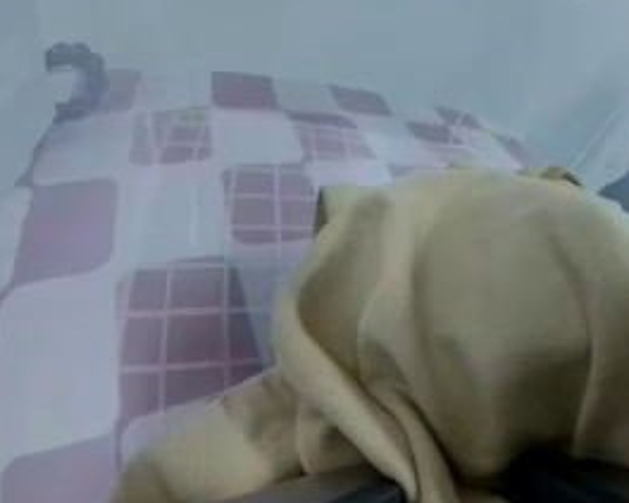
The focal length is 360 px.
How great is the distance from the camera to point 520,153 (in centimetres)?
41.4

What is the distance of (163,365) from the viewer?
0.186m

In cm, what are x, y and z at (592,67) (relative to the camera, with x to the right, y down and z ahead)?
(32.9, -25.5, 34.4)

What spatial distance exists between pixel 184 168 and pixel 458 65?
0.321 m

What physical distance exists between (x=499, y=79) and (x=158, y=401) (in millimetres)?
469

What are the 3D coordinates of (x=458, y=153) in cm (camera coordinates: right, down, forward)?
(15.1, -11.2, 37.3)

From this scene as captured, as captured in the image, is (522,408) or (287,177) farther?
(287,177)

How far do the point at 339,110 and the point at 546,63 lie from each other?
26.1 cm

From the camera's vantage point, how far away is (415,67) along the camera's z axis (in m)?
0.401

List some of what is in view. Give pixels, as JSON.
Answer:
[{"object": "tan garment", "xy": [522, 339]}]

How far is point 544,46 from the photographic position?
1.102 feet

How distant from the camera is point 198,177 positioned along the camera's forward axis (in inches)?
11.10

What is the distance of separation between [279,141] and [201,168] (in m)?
0.073

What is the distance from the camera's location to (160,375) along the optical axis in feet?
0.598

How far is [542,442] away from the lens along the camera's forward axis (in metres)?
0.074

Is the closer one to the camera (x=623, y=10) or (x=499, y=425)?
(x=499, y=425)

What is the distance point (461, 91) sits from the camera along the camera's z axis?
0.425 metres

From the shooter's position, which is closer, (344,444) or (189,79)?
(344,444)
